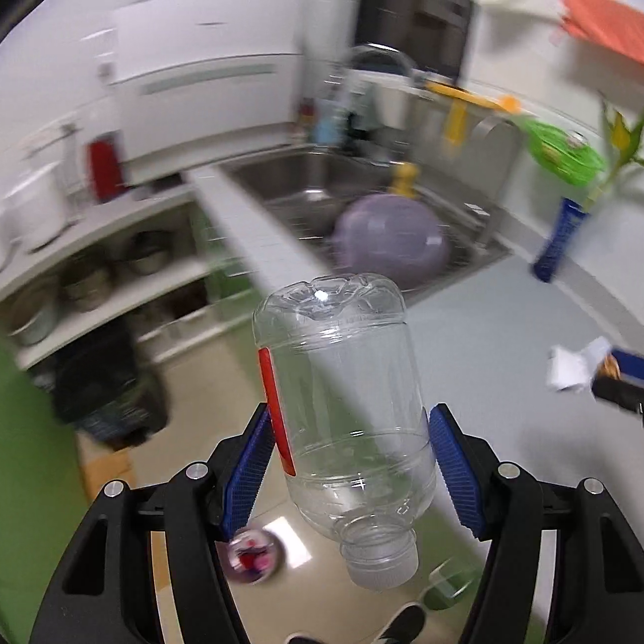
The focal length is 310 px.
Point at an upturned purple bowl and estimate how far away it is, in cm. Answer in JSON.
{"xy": [390, 242], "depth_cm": 48.3}
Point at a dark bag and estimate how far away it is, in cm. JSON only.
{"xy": [107, 386], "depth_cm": 74.3}
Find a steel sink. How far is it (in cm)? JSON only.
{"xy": [311, 183], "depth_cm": 94.5}
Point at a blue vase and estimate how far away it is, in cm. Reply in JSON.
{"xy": [556, 242], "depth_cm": 47.3}
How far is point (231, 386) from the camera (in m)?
1.221
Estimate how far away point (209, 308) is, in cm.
119.1
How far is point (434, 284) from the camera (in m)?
0.467
